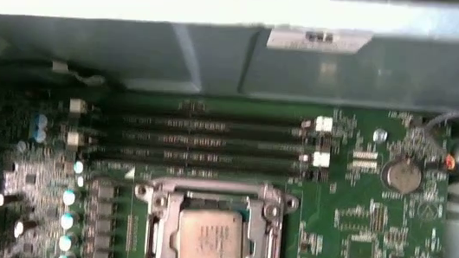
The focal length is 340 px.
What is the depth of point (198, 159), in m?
0.217
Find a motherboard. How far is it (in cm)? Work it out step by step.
Pixel: (131, 195)
Opposite edges: (4, 217), (443, 227)
Size in pixels = sqrt((443 - 4)**2 + (227 - 217)**2) = 439 px
Actual size ~ 28.1 cm
Distance from the camera = focal length * actual size / size in pixels = 340 * 28.1 / 439 = 21.8 cm
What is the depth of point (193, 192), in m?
0.216
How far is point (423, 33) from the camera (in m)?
0.071
